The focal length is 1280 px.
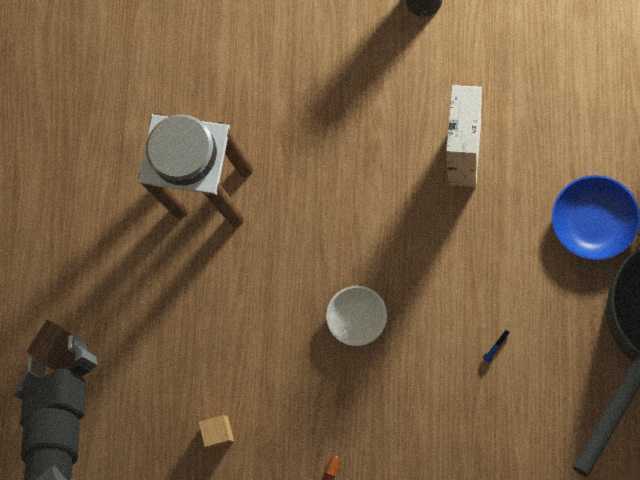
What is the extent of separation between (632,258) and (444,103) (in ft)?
1.125

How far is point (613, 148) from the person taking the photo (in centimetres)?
175.3

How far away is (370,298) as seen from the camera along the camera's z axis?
173.9 cm

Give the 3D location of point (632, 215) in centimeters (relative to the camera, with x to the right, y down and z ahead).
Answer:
(41.8, -3.3, 171.5)

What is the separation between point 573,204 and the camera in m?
1.738

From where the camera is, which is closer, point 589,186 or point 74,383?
point 74,383

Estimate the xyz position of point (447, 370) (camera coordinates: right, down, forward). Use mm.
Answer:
(171, 175, 1718)

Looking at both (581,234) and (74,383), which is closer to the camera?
(74,383)

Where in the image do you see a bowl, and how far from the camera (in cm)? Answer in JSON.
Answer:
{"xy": [596, 217], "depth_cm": 173.3}

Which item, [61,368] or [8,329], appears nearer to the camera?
[61,368]

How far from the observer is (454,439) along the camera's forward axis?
1699 mm

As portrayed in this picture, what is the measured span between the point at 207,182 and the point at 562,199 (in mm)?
484

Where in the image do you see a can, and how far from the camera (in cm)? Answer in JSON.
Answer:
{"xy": [181, 150], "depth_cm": 158.6}

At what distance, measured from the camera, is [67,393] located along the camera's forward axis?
160.7 cm

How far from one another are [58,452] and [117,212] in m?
0.391

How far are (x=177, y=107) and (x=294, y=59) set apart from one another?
181 millimetres

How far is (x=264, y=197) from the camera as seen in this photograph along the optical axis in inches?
70.71

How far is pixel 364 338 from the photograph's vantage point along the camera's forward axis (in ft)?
5.674

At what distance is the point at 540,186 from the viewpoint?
1.754 m
